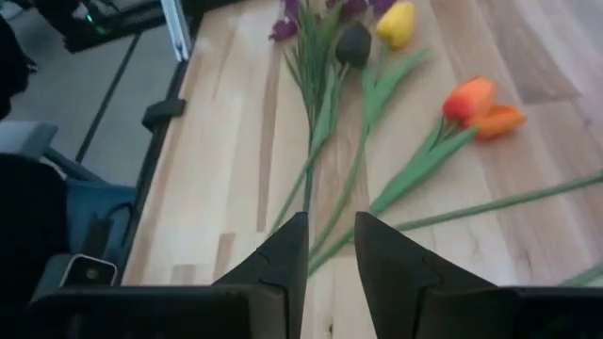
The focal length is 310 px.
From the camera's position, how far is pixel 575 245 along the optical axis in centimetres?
19.0

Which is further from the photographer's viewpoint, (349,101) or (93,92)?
(93,92)

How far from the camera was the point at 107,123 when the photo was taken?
6.112 feet

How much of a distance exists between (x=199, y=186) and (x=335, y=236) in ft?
0.50

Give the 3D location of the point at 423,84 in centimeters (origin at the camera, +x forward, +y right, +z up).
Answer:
(28.7, 11.4, 8.2)

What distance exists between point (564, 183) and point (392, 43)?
7.63 inches

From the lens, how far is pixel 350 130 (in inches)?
11.28

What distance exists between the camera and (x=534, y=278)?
188mm

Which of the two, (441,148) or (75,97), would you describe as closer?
(441,148)

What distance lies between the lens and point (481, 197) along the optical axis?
0.22m

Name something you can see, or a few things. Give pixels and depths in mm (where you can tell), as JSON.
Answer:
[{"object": "orange tulip", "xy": [476, 104], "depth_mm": 227}, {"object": "yellow tulip", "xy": [396, 23], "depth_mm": 301}, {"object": "dark maroon tulip", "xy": [355, 42], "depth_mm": 298}, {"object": "purple sprigs", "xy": [353, 7]}]

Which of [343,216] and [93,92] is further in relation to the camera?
[93,92]

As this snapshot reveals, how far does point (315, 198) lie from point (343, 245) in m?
0.05

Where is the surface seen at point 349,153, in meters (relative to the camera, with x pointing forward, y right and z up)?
(0.274, 0.042, 0.015)

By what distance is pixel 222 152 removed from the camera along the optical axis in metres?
0.32

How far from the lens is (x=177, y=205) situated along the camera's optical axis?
0.30 m

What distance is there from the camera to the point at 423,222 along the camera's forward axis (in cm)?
22.5

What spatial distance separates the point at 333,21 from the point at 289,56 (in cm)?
6.4
